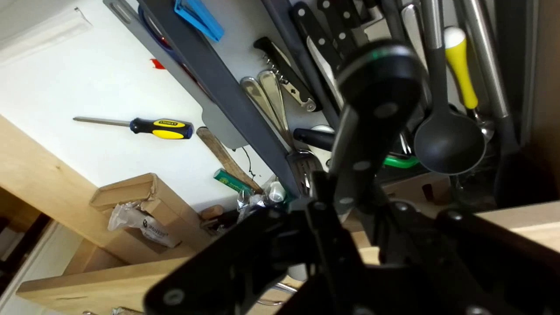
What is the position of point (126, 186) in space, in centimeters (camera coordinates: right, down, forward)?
(-30.7, 5.5, 63.4)

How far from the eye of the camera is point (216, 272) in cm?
9.0

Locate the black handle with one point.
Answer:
(369, 131)

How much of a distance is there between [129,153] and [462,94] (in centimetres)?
53.5

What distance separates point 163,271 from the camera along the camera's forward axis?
48.0cm

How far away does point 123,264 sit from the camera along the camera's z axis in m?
0.72

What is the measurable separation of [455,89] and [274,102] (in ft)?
0.77

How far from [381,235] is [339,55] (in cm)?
29.8

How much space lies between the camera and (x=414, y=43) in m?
0.37

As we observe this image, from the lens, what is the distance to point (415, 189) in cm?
49.6

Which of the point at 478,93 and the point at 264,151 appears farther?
the point at 264,151

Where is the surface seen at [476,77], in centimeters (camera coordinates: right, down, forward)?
(23.2, -9.8, 38.4)

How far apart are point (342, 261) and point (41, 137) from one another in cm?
65.8

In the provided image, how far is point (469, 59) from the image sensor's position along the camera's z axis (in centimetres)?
37.1

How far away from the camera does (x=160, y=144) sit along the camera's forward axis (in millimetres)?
551

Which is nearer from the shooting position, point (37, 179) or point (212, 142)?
point (212, 142)

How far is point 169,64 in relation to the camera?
0.42 m

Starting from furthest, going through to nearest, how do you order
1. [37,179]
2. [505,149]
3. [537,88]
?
[37,179] → [505,149] → [537,88]
